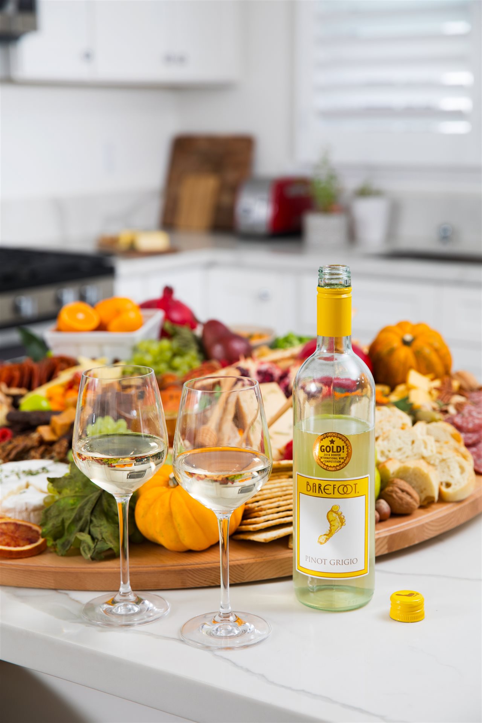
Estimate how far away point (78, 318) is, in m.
2.314
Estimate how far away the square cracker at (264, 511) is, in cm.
168.1
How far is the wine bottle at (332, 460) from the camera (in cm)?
154.4
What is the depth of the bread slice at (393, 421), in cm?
181.5
